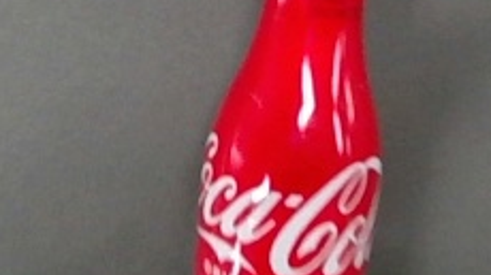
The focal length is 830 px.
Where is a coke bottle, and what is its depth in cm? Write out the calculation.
Location: (293, 150)
Endpoints: (199, 203), (375, 225)
Apparent span = sqrt((375 - 199)^2 + (225 - 203)^2) = 177 px
Physical span ≈ 4.9 cm
Depth = focal length * physical span / apparent span = 830 * 4.9 / 177 = 23.0 cm
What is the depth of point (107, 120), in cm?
26.5
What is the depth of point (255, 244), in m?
0.216
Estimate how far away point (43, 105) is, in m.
0.264
